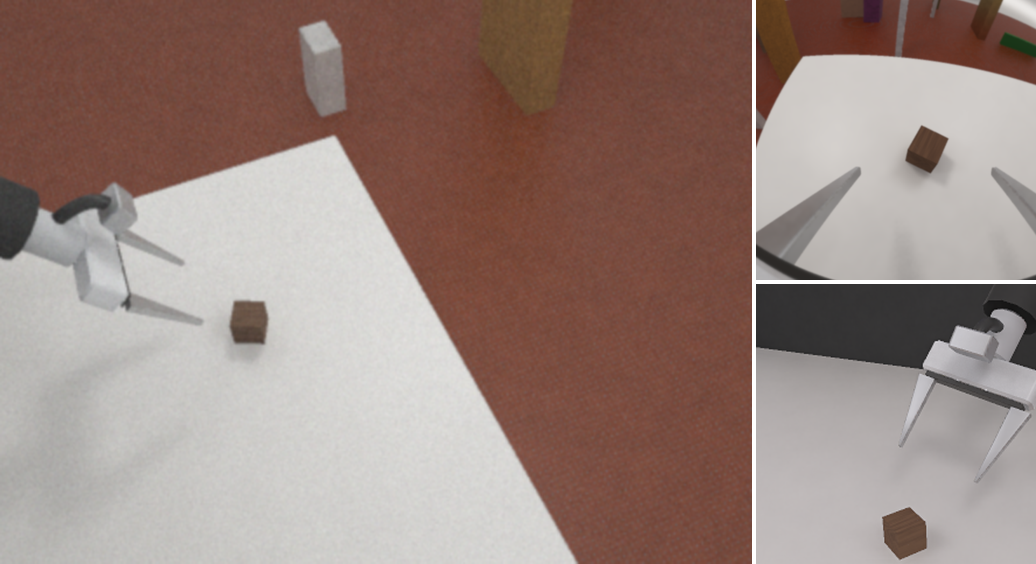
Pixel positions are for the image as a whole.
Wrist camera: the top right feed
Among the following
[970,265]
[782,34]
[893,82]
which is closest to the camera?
[970,265]

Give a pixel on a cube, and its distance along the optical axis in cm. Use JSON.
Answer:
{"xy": [926, 149], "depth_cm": 17.4}

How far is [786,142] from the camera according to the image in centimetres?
20.9

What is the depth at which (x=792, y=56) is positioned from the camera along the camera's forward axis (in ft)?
3.649

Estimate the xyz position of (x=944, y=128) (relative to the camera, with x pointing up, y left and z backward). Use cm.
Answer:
(1.6, -6.7, -22.7)

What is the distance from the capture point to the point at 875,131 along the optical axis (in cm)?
22.1

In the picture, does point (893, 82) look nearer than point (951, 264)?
No

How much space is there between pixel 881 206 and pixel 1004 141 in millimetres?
197

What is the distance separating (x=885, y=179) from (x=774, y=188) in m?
0.150

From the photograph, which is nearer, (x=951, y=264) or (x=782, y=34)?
(x=951, y=264)

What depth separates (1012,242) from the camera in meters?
0.152

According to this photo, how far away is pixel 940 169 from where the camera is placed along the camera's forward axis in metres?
0.199

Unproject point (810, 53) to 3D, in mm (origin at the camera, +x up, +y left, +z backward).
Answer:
(942, 1001, -1610)

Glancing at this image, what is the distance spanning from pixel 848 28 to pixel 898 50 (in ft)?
3.426

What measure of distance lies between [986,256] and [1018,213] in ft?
0.236

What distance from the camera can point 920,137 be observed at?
18.0cm

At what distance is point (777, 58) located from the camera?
111.5 cm

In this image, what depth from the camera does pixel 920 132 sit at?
18.3cm
